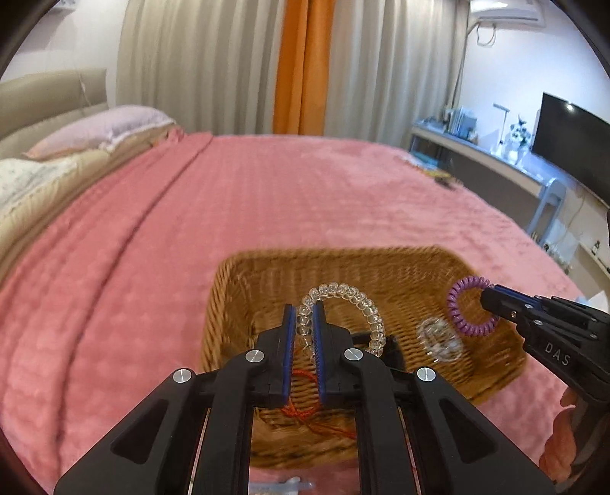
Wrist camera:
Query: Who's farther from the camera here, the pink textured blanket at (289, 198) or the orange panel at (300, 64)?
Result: the orange panel
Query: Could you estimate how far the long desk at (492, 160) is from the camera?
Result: 104.7 cm
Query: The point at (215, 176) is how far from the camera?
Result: 57.2 cm
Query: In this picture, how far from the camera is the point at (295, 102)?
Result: 154.9 cm
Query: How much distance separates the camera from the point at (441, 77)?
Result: 151.7 cm
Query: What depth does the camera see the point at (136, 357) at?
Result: 17.2 cm
